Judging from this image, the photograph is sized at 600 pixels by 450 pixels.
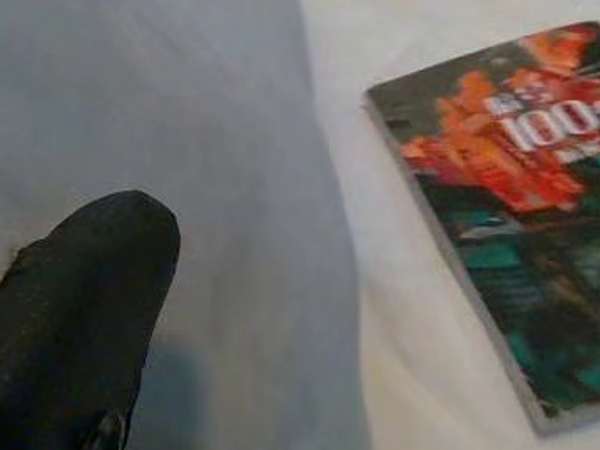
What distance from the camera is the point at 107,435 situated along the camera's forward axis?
8.0 cm

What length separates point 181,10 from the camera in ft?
0.678

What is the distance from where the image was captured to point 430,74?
38.6 cm

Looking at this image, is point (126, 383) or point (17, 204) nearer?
point (126, 383)

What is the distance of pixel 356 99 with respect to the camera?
390 mm

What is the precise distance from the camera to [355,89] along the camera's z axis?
396mm

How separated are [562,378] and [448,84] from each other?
18.3cm

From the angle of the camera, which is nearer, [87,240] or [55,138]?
[87,240]

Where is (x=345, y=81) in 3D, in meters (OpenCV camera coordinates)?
(0.027, -0.086, 0.403)

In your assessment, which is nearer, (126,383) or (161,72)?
(126,383)

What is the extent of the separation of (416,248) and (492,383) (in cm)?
7.2

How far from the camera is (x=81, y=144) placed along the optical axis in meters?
0.149

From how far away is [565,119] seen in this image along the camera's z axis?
34.5cm

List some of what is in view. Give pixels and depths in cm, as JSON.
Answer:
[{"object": "grey pillow", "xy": [10, 66], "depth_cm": 14.7}, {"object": "book", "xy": [599, 181], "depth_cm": 31.4}]

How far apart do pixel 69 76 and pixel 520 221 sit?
0.708 feet

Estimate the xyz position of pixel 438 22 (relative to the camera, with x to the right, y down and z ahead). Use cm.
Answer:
(9.1, -13.3, 43.6)

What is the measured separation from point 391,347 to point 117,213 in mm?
198

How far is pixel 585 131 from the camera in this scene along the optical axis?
33.7 centimetres
